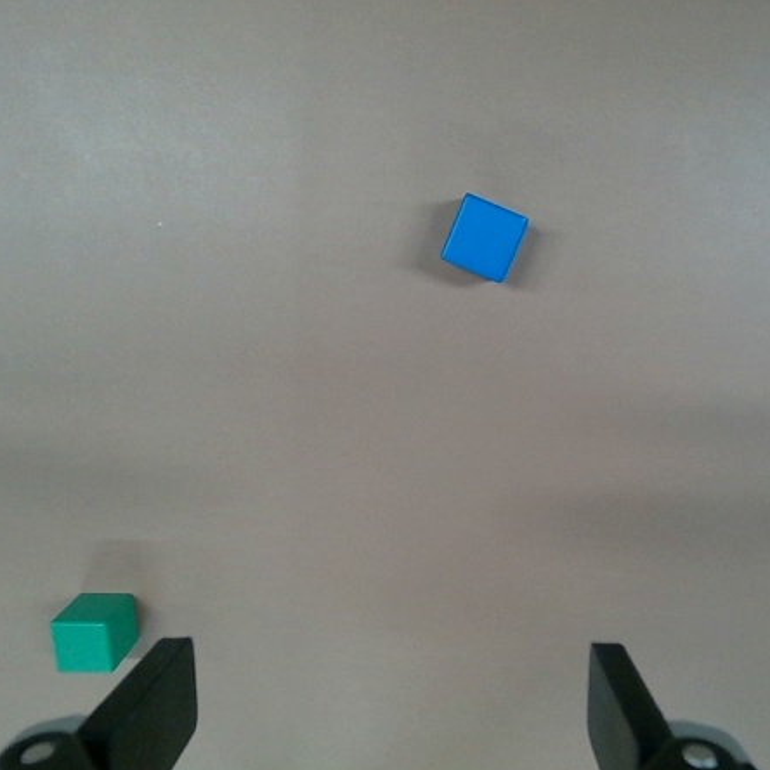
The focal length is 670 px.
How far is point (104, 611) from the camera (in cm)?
58.3
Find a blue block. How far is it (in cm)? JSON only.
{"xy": [486, 231], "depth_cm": 48.3}
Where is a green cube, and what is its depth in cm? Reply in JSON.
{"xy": [94, 630], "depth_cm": 56.4}
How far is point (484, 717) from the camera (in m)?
0.643
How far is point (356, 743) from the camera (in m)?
0.650
